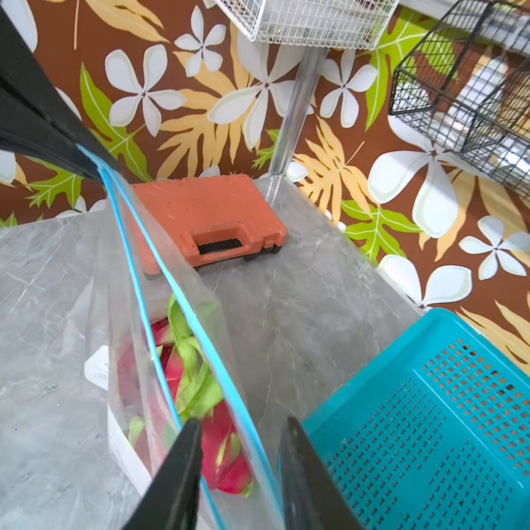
* **lateral correction for the blue zip strip at <104, 170>:** left 5.8 cm
* **remaining stroke from the fingertips to the blue zip strip at <104, 170>:** 6.5 cm
* **the blue zip strip at <104, 170> up/down from approach axis (gripper frame):** up 6.5 cm
